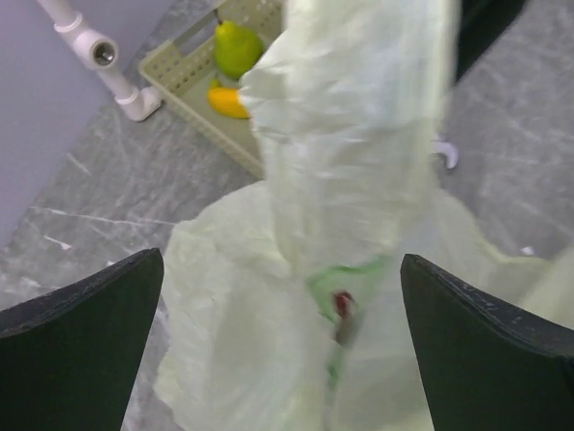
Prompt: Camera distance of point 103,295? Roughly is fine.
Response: Roughly 0.11m from the viewpoint.

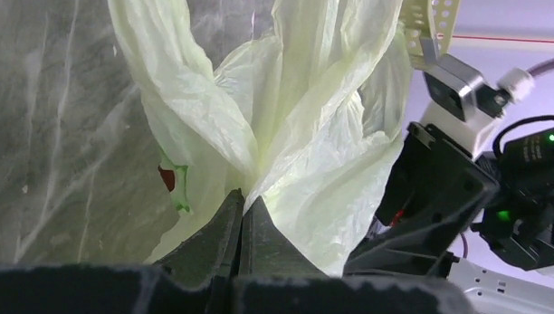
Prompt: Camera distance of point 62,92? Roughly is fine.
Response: Roughly 0.15m from the viewpoint.

